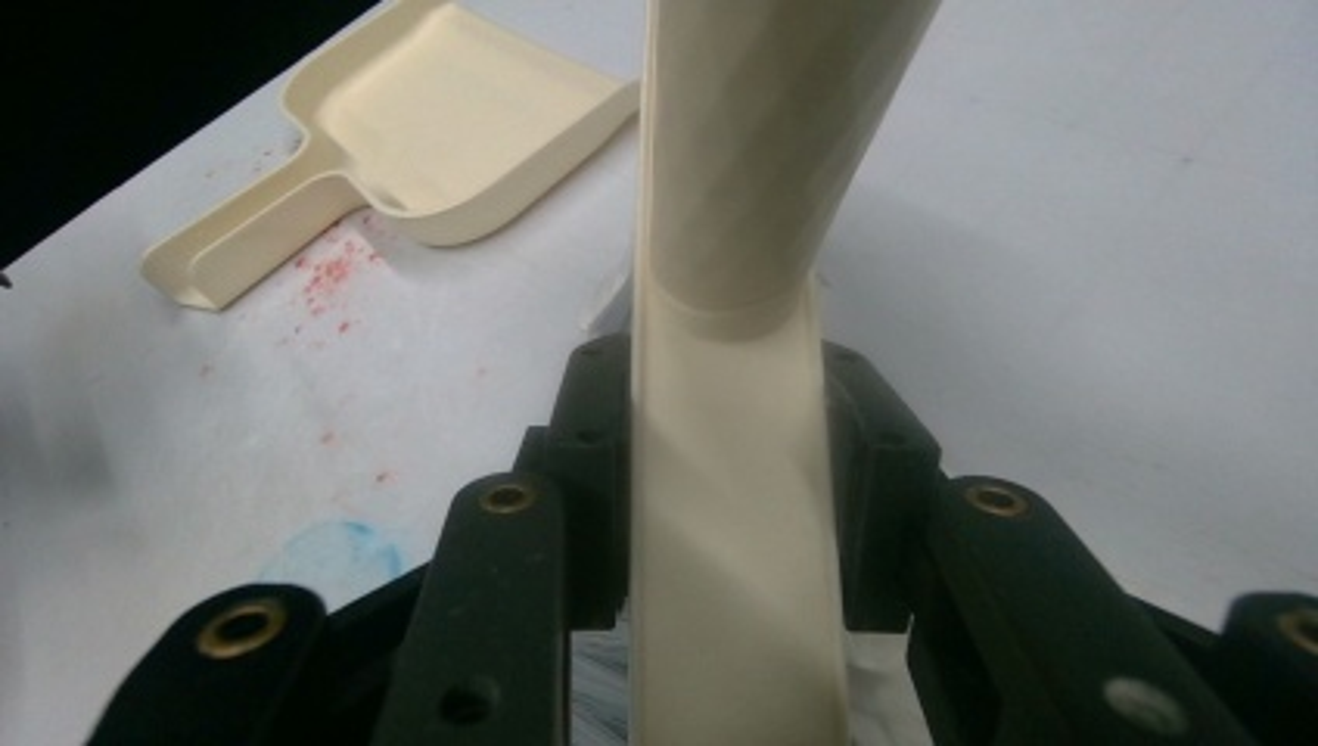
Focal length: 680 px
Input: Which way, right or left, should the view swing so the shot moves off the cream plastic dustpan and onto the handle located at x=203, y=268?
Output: Left.
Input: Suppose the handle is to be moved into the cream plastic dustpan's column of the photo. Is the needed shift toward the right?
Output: Yes.
